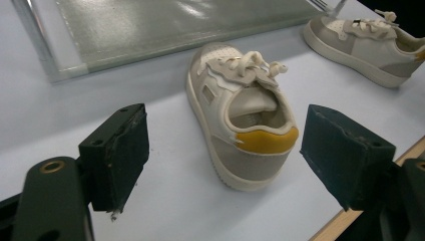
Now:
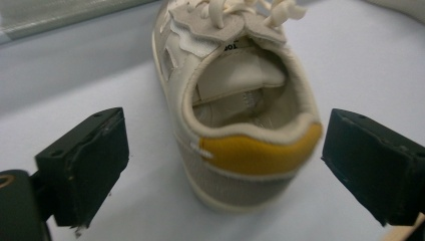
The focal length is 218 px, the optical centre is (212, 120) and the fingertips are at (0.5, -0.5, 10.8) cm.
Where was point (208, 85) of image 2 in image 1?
[233, 107]
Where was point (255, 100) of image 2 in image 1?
[256, 120]
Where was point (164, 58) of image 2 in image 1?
[202, 91]
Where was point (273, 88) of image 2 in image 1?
[269, 112]
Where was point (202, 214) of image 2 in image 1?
[224, 192]
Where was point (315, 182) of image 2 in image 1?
[297, 175]
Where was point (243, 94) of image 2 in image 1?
[248, 116]
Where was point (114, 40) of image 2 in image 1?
[157, 76]
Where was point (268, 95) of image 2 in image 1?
[265, 117]
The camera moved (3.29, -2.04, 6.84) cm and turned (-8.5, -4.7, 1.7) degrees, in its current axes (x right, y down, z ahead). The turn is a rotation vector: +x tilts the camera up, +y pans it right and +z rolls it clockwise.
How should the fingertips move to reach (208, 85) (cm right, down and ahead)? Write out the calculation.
Match in image 1: (233, 107)
Lens distortion: small
With the camera's turn undone = (233, 107) rotated by (8.5, 4.7, -1.7) degrees = (251, 73)
Shift in x = 251 - 208 = 43 px
Pixels from centre = 251 - 212 = 39 px
Depth = (focal length * move right - pixels from centre * move ahead) / shift = (218 * 3.29 - 39 * 6.84) / 43 = (717.22 - 266.76) / 43 = 450.46 / 43 = 10.5 cm
Right of the camera = (x - centre x) * depth / focal length = (208 - 212) * 10.5 / 218 = -0.2 cm
Down from the camera = (y - centre y) * depth / focal length = (85 - 120) * 10.5 / 218 = -1.7 cm
From the fingertips = (right, down, depth) - fingertips = (-0.2, -1.7, 10.5) - (0.5, -0.5, 10.8) = (-0.7, -1.2, -0.3) cm
Between the fingers? maybe
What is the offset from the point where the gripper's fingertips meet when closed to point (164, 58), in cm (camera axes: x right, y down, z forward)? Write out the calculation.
Match in image 1: (202, 91)
Lens distortion: small
With the camera's turn undone = (202, 91) rotated by (8.5, 4.7, -1.7) degrees = (219, 57)
Shift in x = 219 - 164 = 55 px
Pixels from centre = 219 - 212 = 7 px
Depth = (focal length * move right - pixels from centre * move ahead) / shift = (218 * 3.29 - 7 * 6.84) / 55 = (717.22 - 47.88) / 55 = 669.34 / 55 = 12.2 cm
Right of the camera = (x - centre x) * depth / focal length = (164 - 212) * 12.2 / 218 = -2.7 cm
Down from the camera = (y - centre y) * depth / focal length = (58 - 120) * 12.2 / 218 = -3.5 cm
From the fingertips = (right, down, depth) - fingertips = (-2.7, -3.5, 12.2) - (0.5, -0.5, 10.8) = (-3.2, -3.0, 1.4) cm
Between the fingers? no
